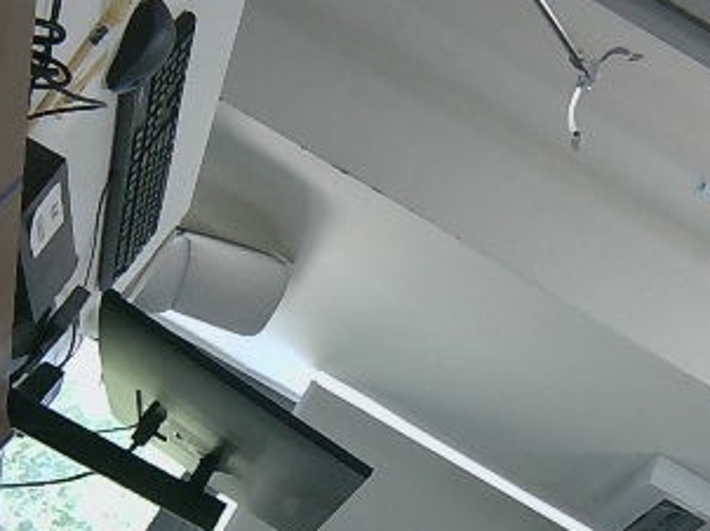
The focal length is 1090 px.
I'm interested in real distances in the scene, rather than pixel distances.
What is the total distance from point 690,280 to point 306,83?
99.1 cm

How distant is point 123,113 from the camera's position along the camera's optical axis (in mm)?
1279

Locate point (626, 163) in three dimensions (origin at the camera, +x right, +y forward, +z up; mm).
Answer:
(623, 2536, 233)

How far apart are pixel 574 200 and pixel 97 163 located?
1502 mm

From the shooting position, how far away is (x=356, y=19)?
8.693 ft

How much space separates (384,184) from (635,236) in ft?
1.992

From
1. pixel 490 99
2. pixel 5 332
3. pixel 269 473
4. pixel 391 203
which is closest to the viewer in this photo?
pixel 5 332

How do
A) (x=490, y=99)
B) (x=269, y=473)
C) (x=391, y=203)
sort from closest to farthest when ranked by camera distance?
(x=269, y=473), (x=391, y=203), (x=490, y=99)

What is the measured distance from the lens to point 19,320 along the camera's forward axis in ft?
3.930

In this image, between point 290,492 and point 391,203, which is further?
point 391,203

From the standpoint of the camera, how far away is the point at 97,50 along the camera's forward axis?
43.98 inches

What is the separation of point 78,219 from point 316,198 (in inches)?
49.00

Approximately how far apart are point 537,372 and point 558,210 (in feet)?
1.320

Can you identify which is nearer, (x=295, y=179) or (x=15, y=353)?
(x=15, y=353)

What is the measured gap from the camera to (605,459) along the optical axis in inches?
109.14

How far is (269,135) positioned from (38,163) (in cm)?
149.4

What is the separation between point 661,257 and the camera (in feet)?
8.352

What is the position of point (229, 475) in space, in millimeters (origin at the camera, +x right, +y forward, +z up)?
(-155, 1334, -260)

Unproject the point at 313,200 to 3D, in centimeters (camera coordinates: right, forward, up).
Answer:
(-9.4, 255.4, 14.7)

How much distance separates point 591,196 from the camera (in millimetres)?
2581

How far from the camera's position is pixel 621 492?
2786mm

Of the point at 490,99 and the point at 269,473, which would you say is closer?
the point at 269,473

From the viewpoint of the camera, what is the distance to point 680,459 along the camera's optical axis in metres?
2.634
